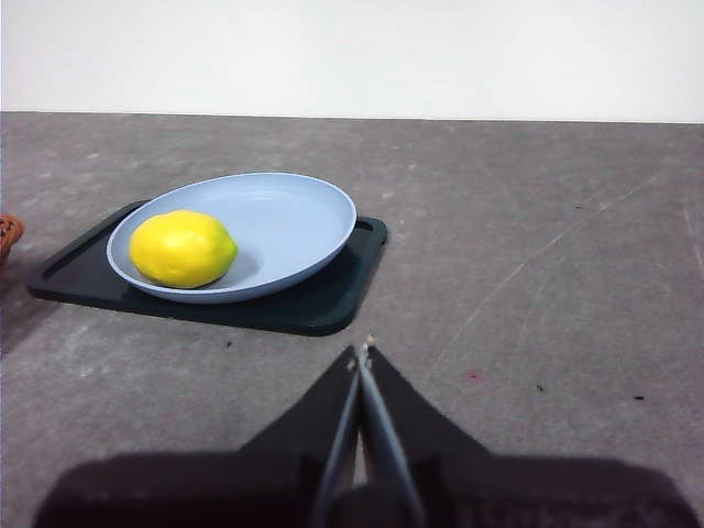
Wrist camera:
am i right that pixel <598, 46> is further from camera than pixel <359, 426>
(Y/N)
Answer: Y
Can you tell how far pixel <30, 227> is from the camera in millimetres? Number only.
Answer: 484
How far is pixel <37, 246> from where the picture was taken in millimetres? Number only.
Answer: 451
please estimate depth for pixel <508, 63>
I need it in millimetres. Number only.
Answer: 684
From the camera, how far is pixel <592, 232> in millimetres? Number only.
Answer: 433
